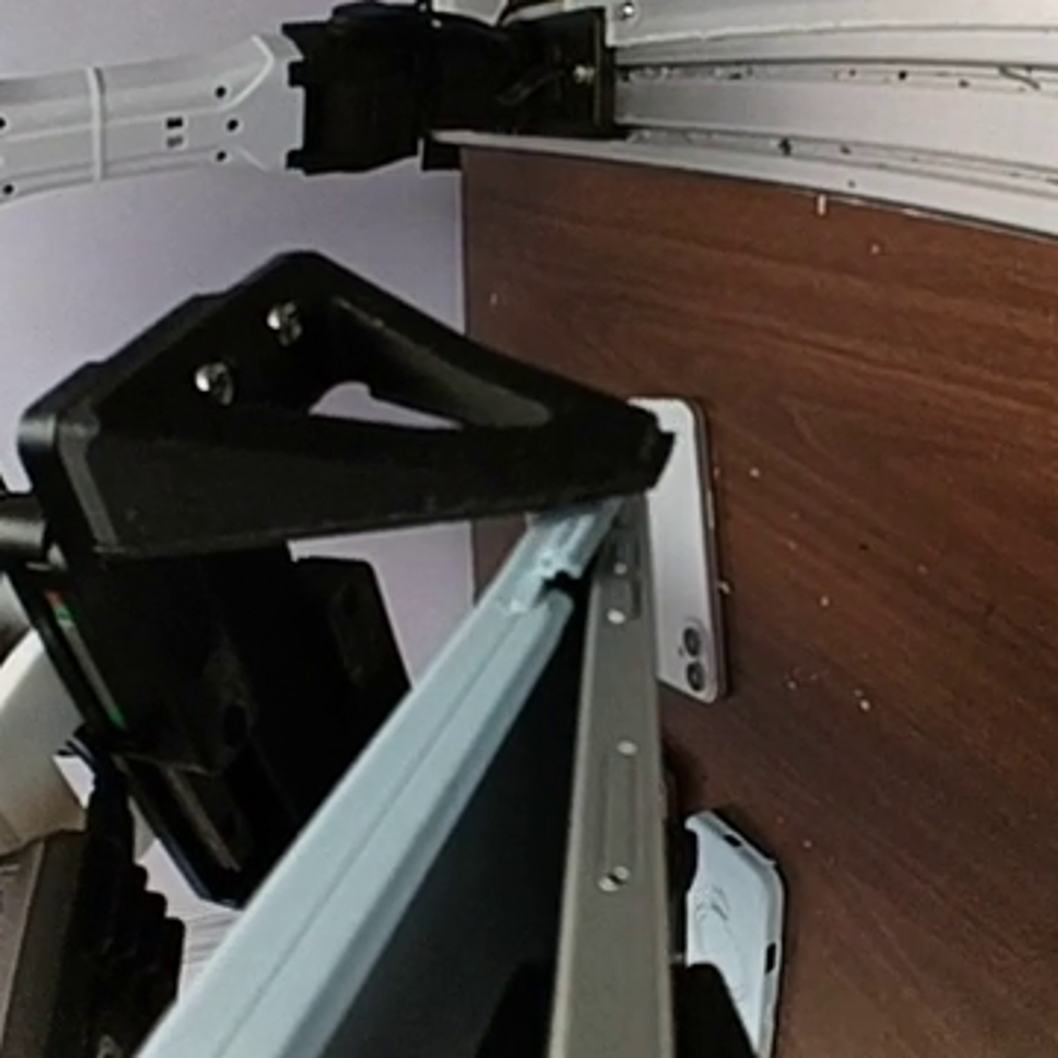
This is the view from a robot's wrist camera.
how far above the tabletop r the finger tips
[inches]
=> 7.8
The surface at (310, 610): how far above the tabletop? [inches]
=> 8.1
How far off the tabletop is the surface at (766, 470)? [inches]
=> 0.0
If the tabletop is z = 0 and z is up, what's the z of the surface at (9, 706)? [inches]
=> 10.6
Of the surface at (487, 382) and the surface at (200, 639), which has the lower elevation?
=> surface at (487, 382)
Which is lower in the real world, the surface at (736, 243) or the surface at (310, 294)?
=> surface at (736, 243)
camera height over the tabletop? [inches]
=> 9.1
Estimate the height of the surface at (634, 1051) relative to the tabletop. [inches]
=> 8.2
